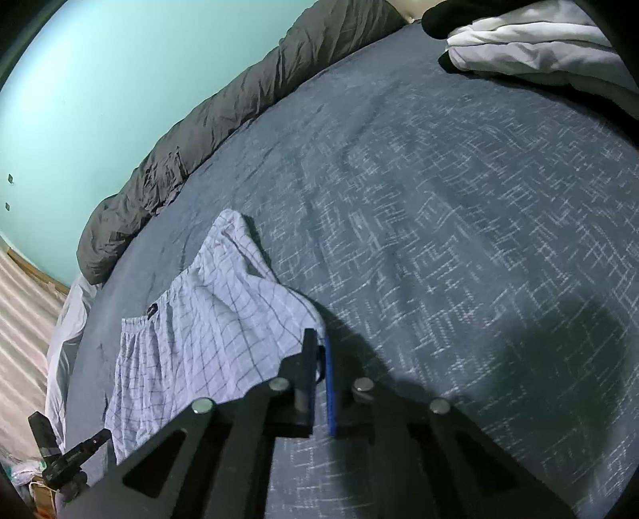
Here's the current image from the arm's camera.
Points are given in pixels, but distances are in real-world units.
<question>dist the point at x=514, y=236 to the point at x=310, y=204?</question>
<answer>Best guess: 16.2 cm.</answer>
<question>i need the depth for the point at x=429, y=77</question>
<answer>Somewhere near 22.8 cm.</answer>
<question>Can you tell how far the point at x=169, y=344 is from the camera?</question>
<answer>Close to 21.3 cm.</answer>
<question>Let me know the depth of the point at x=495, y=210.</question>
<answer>Depth: 10.6 cm.</answer>
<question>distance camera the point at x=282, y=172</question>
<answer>Approximately 27.9 cm.</answer>
